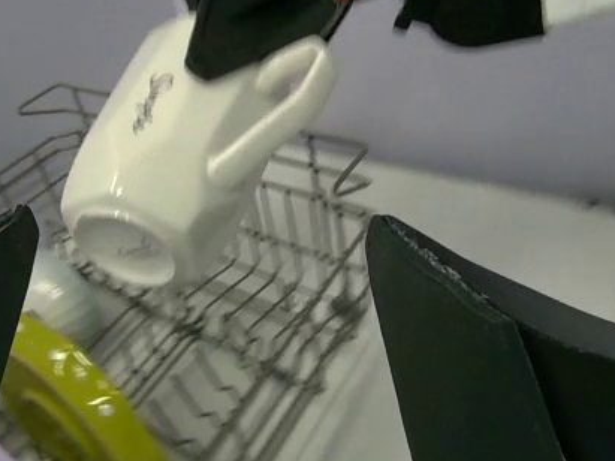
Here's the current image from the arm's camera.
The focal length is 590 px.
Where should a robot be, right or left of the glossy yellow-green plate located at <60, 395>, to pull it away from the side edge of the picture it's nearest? right
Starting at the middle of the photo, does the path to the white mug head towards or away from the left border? towards
